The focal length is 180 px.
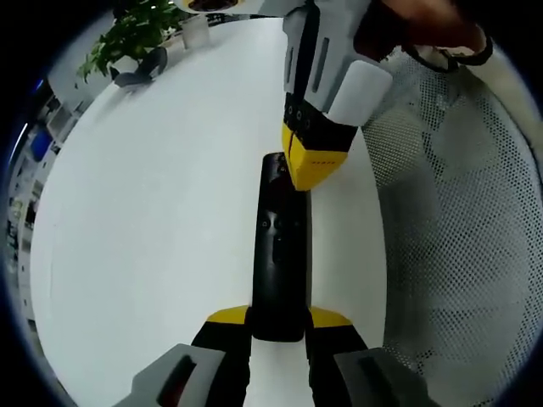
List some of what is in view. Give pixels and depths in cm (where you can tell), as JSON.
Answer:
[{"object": "black remote control", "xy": [278, 254], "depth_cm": 12.6}, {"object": "white table", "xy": [153, 212], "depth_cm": 15.1}, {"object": "leafy green plant", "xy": [136, 34]}]

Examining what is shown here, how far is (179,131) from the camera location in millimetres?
188

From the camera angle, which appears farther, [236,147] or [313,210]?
[236,147]

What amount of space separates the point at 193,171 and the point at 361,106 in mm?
164

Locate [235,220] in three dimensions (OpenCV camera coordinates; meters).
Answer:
(-0.038, 0.003, 0.148)

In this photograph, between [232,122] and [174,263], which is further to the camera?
[232,122]

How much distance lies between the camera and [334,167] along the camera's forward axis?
0.097m

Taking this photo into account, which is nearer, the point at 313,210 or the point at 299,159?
the point at 299,159

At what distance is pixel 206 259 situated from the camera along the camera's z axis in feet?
0.451

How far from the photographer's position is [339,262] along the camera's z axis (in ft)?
0.446

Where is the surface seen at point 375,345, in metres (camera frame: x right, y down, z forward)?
(0.083, 0.112, 0.110)

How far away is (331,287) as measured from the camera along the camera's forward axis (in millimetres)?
130

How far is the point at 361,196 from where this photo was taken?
0.506 feet

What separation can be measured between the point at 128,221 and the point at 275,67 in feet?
1.093

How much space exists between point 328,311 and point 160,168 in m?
0.214

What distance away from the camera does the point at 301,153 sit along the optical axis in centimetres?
8.9

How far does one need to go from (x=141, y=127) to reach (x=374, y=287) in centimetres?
37.5

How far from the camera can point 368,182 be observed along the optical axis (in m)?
0.159
